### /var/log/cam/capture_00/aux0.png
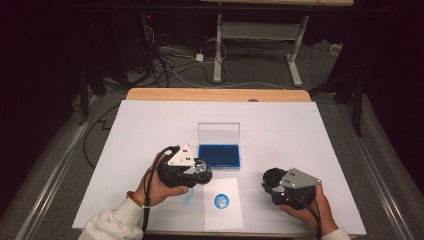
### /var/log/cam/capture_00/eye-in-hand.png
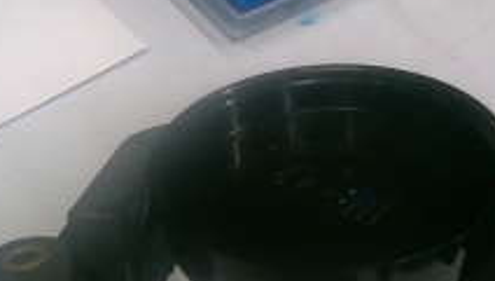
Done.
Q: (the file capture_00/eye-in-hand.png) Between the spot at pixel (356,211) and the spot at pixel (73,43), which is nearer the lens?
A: The spot at pixel (356,211).
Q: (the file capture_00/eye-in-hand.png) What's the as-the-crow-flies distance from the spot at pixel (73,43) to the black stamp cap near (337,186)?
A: Around 130 millimetres.
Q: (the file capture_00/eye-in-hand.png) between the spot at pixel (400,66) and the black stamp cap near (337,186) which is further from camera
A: The spot at pixel (400,66).
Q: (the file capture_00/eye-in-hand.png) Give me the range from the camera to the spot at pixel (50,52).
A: Around 178 millimetres.
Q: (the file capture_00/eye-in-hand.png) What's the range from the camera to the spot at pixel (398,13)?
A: Around 233 millimetres.
